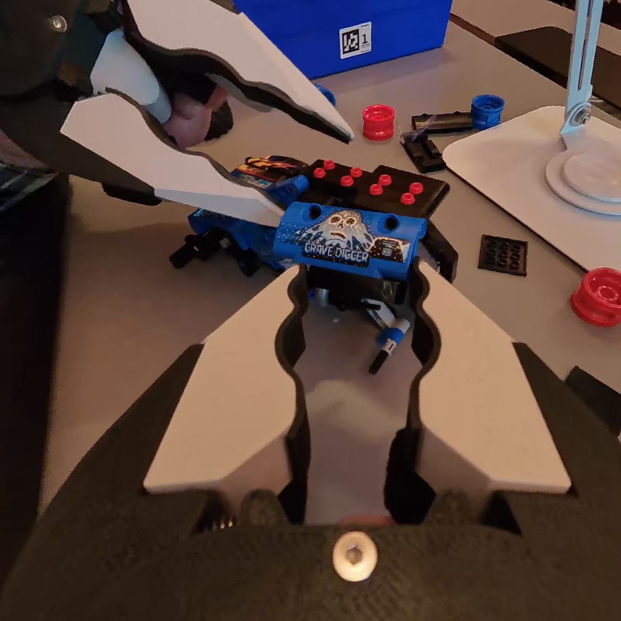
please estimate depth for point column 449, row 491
0.059 m.
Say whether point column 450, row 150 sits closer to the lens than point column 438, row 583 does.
No.
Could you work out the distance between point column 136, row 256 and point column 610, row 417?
0.317 m.
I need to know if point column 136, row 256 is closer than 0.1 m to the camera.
No.
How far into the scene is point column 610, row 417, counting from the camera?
0.169 m.
